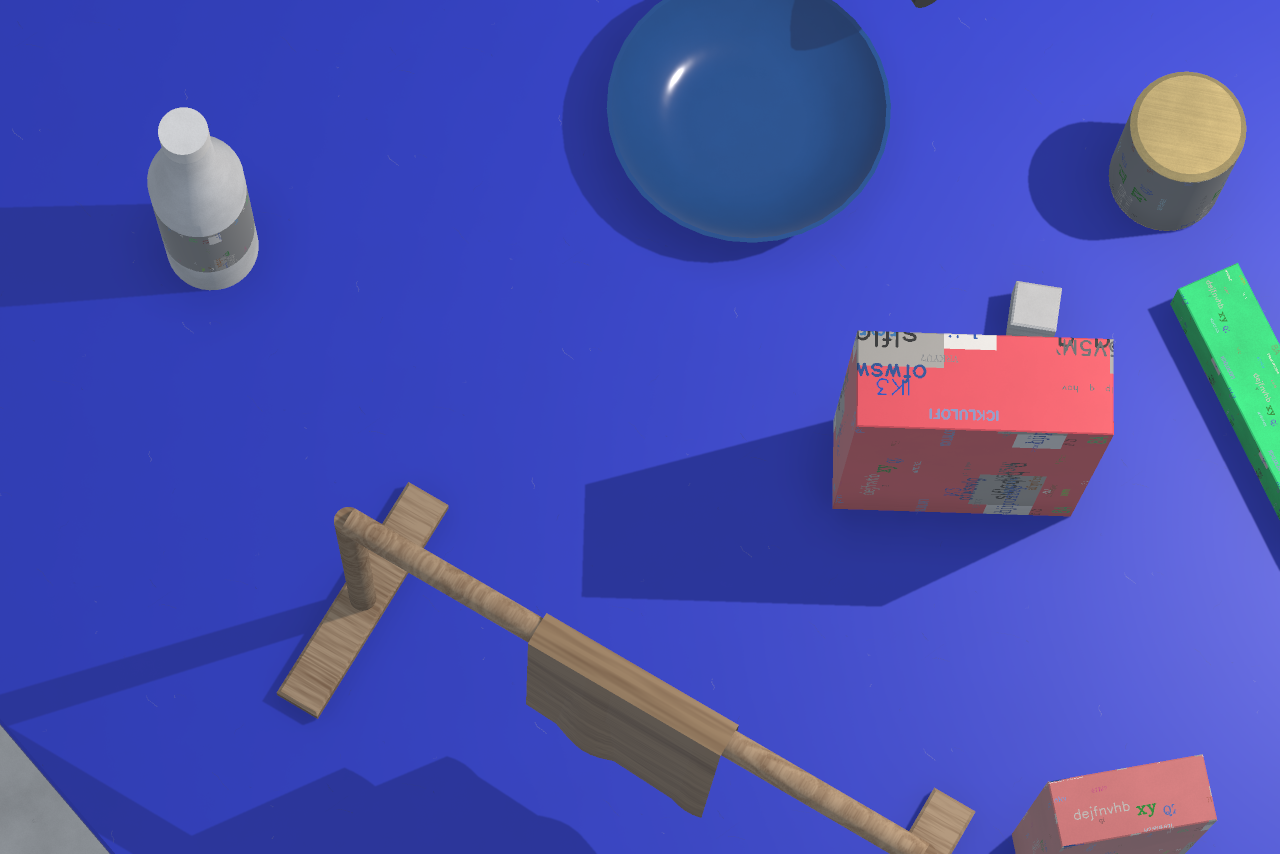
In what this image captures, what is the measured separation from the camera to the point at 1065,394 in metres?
2.47

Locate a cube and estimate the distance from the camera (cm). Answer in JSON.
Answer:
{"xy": [1033, 310], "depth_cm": 266.6}

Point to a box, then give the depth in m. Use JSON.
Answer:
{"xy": [971, 422], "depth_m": 2.461}

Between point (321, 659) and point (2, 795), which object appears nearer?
point (321, 659)

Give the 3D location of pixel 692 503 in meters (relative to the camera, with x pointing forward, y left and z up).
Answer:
(2.659, -0.034, -0.049)

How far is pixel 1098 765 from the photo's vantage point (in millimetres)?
2621

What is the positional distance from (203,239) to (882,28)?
486 millimetres

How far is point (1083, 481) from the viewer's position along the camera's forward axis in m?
2.57

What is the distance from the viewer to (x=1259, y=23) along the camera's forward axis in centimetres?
275.2

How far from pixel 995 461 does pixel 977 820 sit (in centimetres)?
24.1

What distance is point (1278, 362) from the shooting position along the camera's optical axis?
8.710 ft

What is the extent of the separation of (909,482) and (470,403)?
295mm

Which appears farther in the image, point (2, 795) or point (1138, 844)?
point (2, 795)

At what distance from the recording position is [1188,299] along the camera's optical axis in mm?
2664

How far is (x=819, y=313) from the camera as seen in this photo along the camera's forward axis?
269.3 centimetres

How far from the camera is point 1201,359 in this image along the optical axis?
8.802 ft

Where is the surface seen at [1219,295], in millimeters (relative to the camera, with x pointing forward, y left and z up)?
(2665, -374, 85)

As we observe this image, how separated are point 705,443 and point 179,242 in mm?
362

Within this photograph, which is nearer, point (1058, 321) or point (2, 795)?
point (1058, 321)
